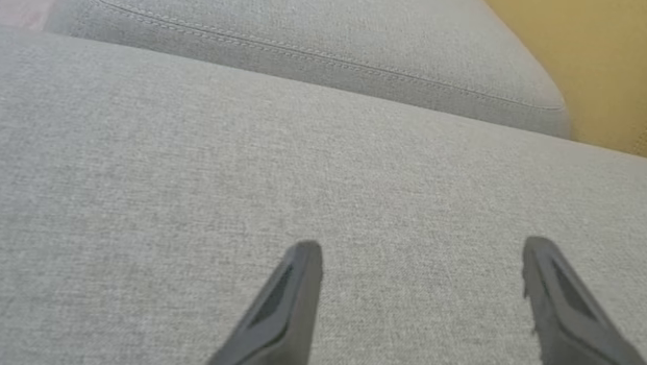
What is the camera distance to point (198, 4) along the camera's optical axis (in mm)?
481

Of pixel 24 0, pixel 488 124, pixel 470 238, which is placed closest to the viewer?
pixel 470 238

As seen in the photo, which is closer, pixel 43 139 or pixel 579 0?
pixel 43 139

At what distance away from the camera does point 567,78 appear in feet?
2.203

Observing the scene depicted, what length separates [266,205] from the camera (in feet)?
0.718

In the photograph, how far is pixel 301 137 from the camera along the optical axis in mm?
277

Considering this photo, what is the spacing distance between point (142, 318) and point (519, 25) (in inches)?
31.55

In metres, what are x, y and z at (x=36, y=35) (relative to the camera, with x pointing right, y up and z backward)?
(-0.160, 0.082, -0.322)

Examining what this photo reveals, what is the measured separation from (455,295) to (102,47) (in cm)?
25.7

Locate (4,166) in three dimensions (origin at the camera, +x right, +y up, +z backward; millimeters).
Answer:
(-115, 5, -207)

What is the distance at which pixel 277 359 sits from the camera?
0.079 metres

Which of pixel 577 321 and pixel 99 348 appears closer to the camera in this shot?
pixel 577 321

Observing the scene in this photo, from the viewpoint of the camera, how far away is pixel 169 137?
24.6 cm

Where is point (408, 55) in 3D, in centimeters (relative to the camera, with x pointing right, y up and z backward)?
(8.8, 13.0, -52.3)

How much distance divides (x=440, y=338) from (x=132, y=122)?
0.551 ft

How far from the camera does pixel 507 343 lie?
0.183 metres

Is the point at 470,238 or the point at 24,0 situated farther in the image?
the point at 24,0

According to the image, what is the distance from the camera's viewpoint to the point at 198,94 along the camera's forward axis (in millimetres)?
296

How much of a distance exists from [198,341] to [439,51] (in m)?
0.455

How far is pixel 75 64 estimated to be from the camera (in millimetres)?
296

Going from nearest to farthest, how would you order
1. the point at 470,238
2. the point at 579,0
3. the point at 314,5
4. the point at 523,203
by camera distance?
the point at 470,238 < the point at 523,203 < the point at 314,5 < the point at 579,0

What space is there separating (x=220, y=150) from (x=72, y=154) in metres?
0.058

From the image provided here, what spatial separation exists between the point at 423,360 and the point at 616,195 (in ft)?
0.733
